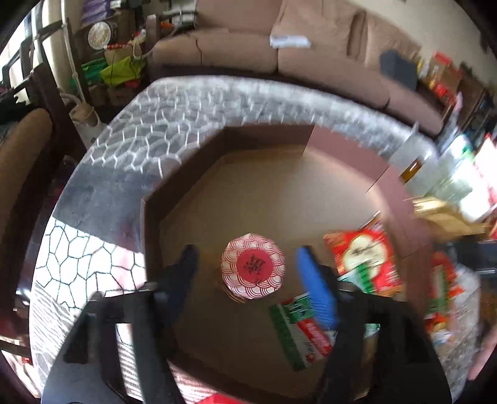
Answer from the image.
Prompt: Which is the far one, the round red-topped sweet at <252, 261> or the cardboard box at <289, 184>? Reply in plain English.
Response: For the round red-topped sweet at <252, 261> versus the cardboard box at <289, 184>, the deeper object is the cardboard box.

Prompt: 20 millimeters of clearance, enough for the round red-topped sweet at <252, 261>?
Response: no

